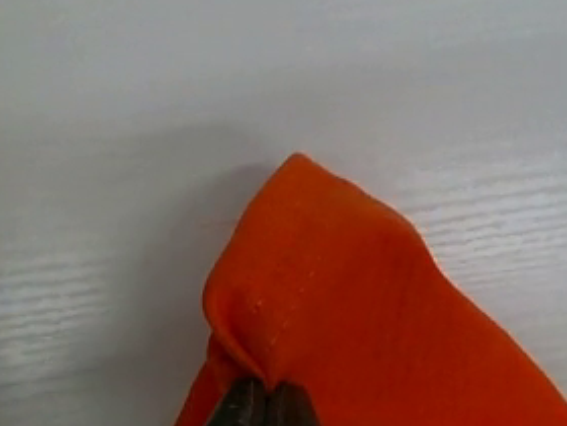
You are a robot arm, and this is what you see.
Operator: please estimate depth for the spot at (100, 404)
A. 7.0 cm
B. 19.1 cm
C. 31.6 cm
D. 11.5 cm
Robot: B
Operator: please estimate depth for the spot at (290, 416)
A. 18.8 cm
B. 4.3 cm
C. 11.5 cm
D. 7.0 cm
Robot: C
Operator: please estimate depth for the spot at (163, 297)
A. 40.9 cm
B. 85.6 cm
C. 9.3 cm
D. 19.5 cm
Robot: D
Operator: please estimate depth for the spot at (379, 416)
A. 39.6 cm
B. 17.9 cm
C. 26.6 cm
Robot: B
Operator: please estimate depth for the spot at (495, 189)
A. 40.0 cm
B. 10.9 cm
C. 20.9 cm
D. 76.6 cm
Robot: C
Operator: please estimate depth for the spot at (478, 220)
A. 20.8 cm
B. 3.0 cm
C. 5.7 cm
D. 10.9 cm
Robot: A
